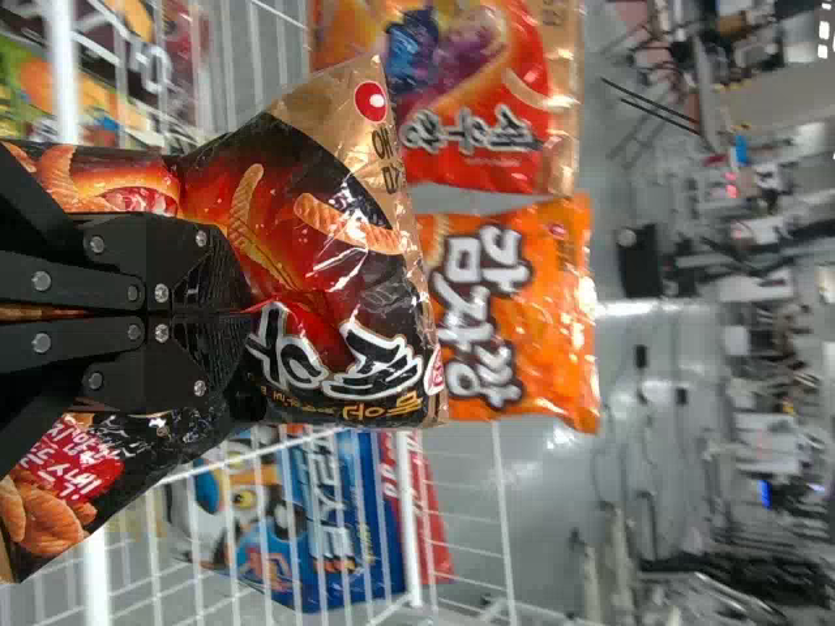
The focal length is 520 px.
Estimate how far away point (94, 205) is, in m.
0.183
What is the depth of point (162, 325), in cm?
12.9
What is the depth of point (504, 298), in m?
0.340
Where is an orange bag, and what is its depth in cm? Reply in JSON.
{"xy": [512, 286], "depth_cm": 34.0}
